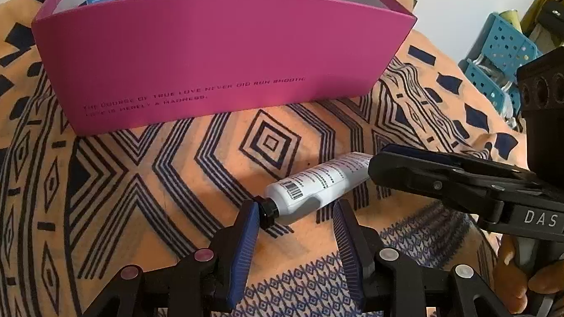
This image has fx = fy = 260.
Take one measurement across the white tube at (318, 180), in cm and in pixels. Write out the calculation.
Real span: about 2.2 cm
Opposite edges: (313, 167), (329, 203)
Span in pixels = sqrt((329 - 313)^2 + (203 - 167)^2) = 39 px
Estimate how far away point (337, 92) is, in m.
0.246
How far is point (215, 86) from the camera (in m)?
0.175
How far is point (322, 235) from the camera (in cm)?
16.1
